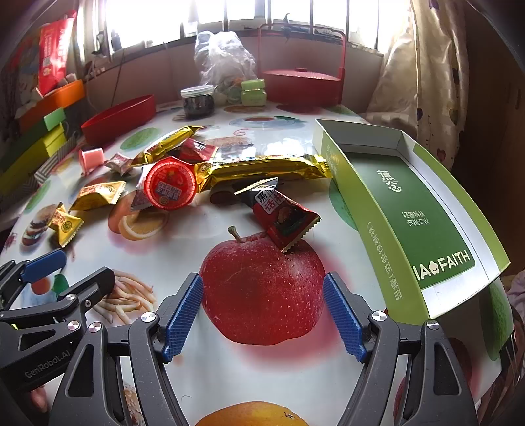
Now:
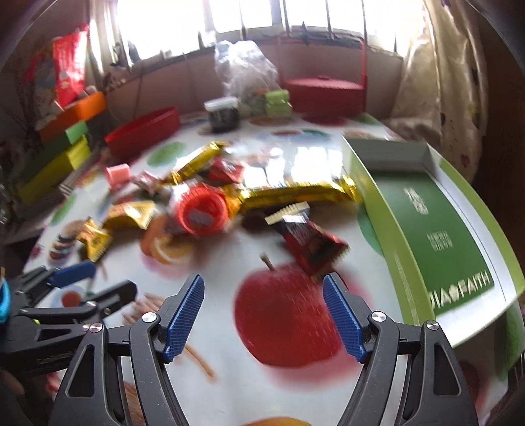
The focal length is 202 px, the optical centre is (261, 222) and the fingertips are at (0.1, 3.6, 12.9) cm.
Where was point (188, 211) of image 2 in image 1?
[156, 184]
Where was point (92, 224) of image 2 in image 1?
[63, 209]
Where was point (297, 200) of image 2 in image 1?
[267, 175]
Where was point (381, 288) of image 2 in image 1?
[356, 261]
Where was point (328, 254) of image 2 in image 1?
[299, 226]
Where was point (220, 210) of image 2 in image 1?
[189, 183]
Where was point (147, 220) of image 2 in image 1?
[116, 197]
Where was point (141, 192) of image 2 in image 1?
[113, 174]
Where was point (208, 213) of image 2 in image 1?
[176, 186]
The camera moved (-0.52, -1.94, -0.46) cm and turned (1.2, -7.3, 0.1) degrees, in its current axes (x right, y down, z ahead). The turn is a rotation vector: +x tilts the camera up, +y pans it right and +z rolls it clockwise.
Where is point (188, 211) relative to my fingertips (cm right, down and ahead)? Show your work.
Match in image 1: (156, 184)
Lens distortion: too large to triangulate
Estimated depth ≈ 16.8 cm
Right of the camera ≈ -6.3 cm
Down from the camera ≈ -1.0 cm
Offset = (right, down, depth) − fingertips = (-6.3, -1.0, 16.8) − (0.1, 3.6, 12.9) = (-6.4, -4.6, 3.9) cm
Is that point where the fingertips would close? no
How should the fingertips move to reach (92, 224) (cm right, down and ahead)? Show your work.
Match in image 1: (63, 209)
Lens distortion: too large to triangulate
Estimated depth ≈ 20.4 cm
Right of the camera ≈ -23.2 cm
Down from the camera ≈ 0.2 cm
Offset = (right, down, depth) − fingertips = (-23.2, 0.2, 20.4) − (0.1, 3.6, 12.9) = (-23.3, -3.4, 7.5) cm
Is that point where the fingertips would close? no
